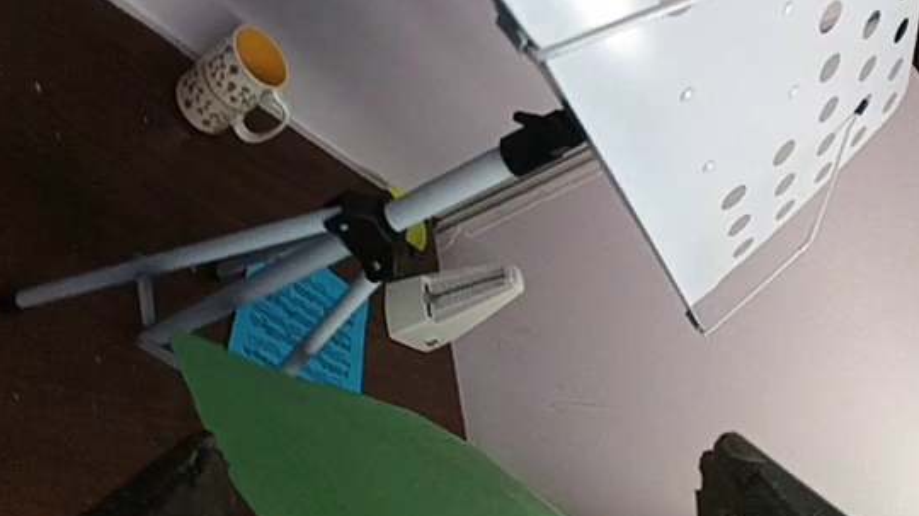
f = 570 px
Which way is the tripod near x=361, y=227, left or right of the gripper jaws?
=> Left, that's it.
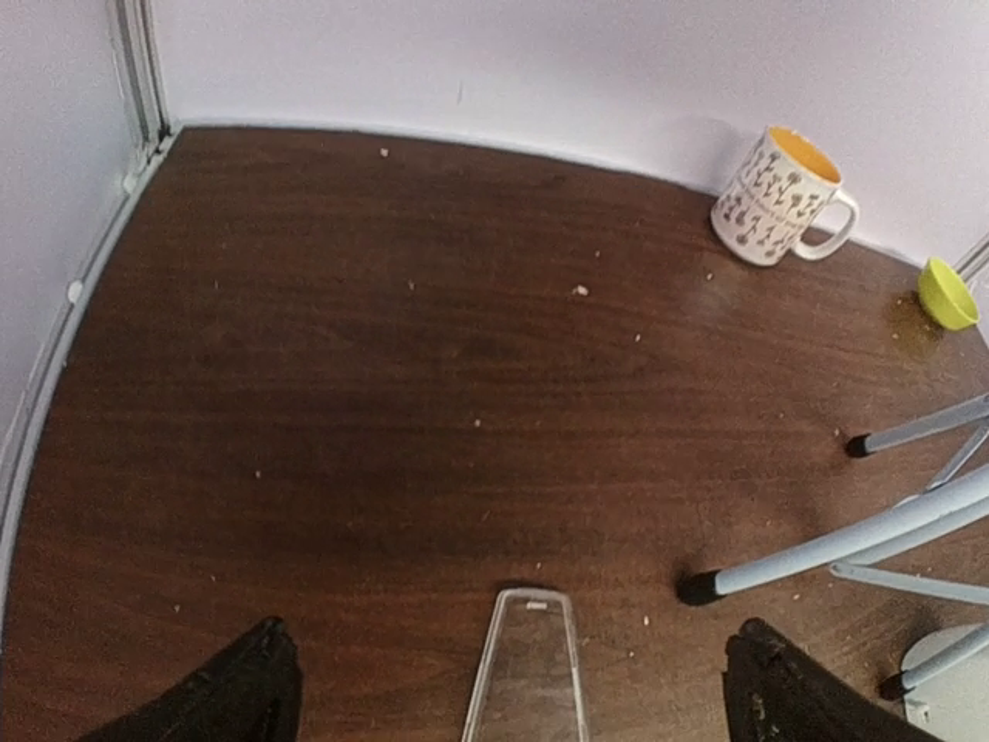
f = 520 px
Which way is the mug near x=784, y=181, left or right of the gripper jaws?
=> Right, that's it.
